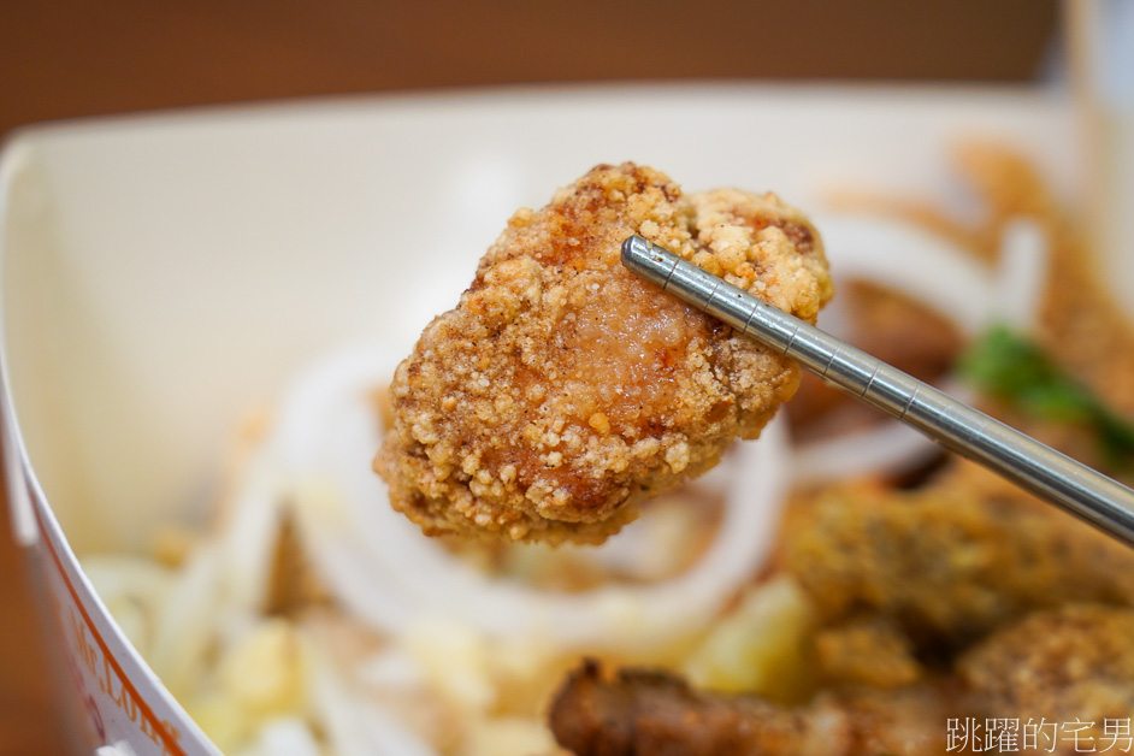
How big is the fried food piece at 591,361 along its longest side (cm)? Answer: 5.6 centimetres
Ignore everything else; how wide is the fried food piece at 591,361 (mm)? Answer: 34 millimetres
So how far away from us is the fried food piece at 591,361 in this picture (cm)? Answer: 13.8 centimetres
